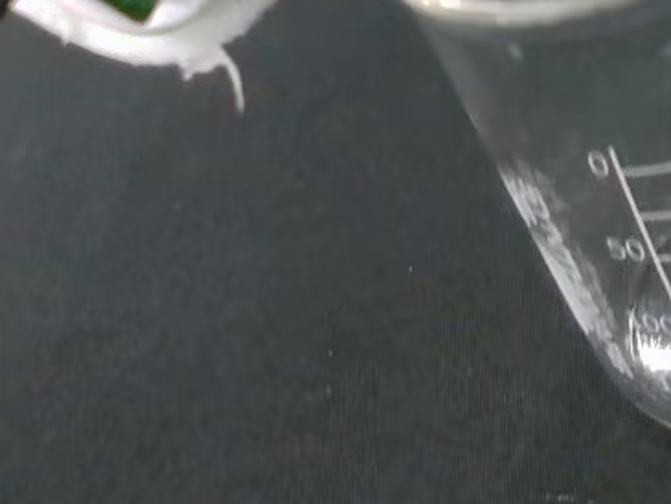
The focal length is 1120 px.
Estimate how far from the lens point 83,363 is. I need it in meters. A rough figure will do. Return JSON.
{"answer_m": 0.29}

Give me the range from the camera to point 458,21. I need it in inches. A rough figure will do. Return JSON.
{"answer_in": 5}

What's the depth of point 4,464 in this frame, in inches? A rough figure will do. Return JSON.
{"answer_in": 11}

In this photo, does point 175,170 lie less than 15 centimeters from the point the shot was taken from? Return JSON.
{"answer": false}

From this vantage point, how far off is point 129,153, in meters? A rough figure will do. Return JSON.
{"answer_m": 0.35}

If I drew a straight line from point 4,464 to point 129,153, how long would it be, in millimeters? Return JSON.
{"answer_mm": 113}

